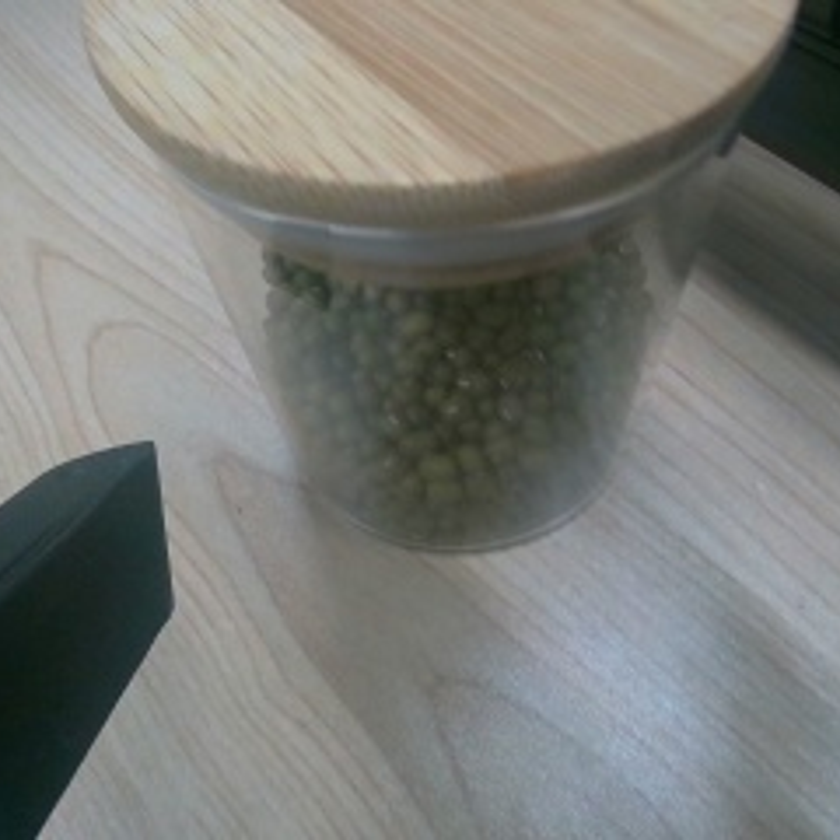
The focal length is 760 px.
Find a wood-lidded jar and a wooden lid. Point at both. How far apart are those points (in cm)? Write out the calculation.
Wood-lidded jar: pixel (446, 155), depth ≈ 5.2 cm
Wooden lid: pixel (362, 113), depth ≈ 5.4 cm
Difference across the image ≈ 0.7 cm
Depth difference = 5.4 − 5.2 = 0.2 cm
Total distance = √(difference across the image² + depth difference²) = √(0.7² + 0.2²) = 0.7 cm
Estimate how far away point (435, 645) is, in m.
0.107
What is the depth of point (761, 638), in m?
0.105
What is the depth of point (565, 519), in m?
0.114
